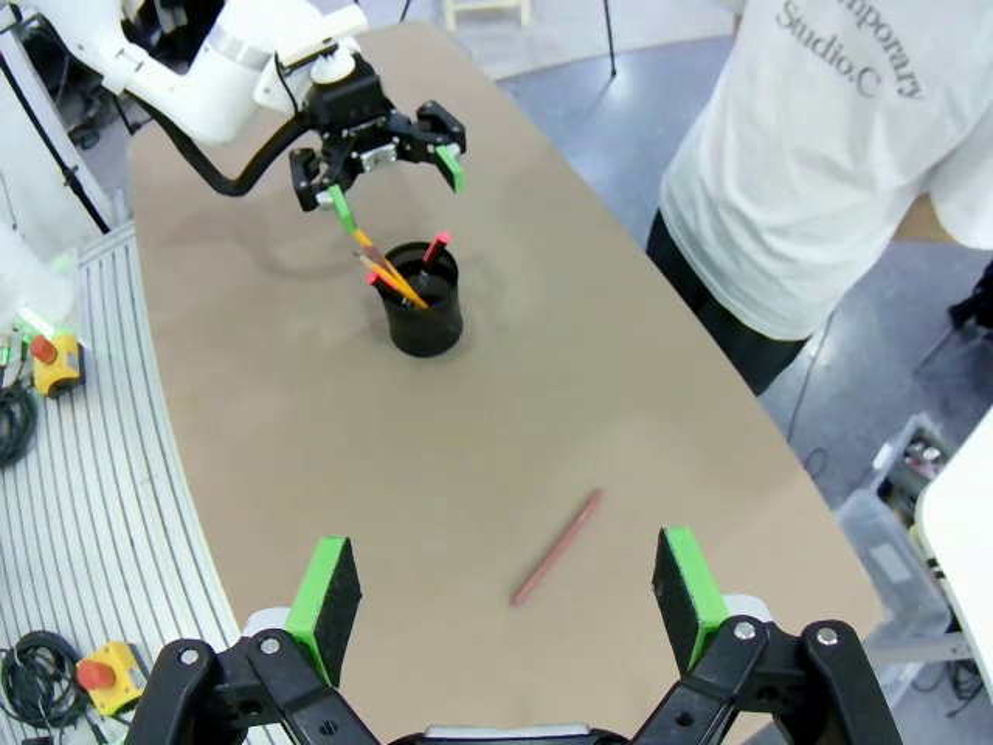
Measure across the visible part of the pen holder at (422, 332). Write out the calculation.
True size ≈ 12.0 cm
Edge pixels: (413, 242), (421, 355)
Size in pixels = √((421 - 413)² + (355 - 242)²) = 113 px
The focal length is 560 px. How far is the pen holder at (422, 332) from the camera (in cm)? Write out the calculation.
Depth = focal length · true size / size in pixels = 560 · 12.0 / 113 = 59.5 cm
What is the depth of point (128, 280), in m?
0.818
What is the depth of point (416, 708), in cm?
45.9
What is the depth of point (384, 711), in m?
0.457
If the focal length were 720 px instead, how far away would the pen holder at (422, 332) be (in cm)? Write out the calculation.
Depth = focal length · true size / size in pixels = 720 · 12.0 / 113 = 76.5 cm
